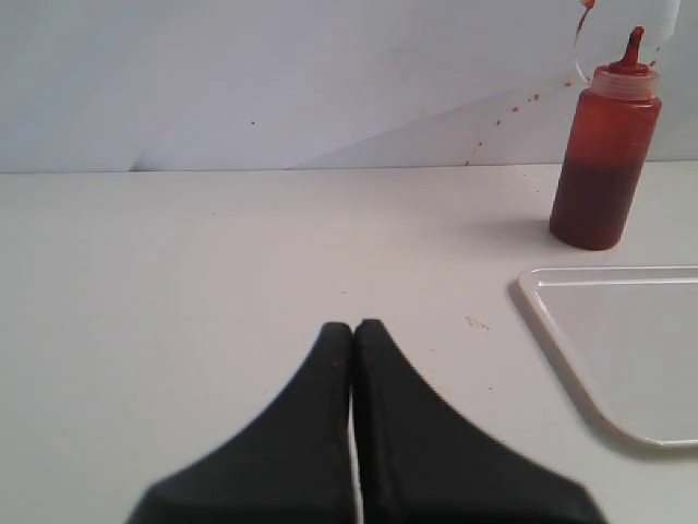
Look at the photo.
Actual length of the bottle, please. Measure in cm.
20.3 centimetres end to end.

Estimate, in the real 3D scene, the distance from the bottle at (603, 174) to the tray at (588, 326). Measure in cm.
About 15.5 centimetres apart.

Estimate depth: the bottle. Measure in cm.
Its depth is about 50.0 centimetres.

